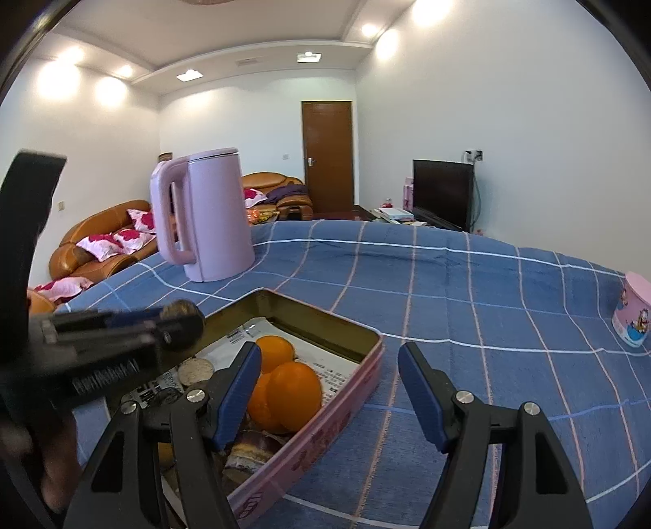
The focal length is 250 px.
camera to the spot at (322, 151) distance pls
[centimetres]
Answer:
386.5 cm
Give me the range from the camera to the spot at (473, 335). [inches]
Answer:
9.4 in
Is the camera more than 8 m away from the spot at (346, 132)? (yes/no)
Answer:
No
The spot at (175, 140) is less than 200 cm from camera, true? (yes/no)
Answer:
No
